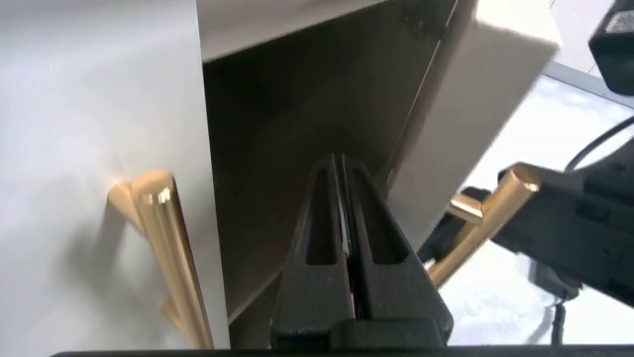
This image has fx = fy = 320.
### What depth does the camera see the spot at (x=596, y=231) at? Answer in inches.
4.7 in

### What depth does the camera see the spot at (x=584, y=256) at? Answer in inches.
4.8 in

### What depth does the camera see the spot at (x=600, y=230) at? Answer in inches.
4.7 in

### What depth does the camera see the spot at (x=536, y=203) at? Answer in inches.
5.3 in

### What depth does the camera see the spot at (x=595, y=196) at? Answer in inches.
4.8 in

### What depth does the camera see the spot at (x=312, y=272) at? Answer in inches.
2.9 in

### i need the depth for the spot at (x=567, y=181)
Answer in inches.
5.1 in

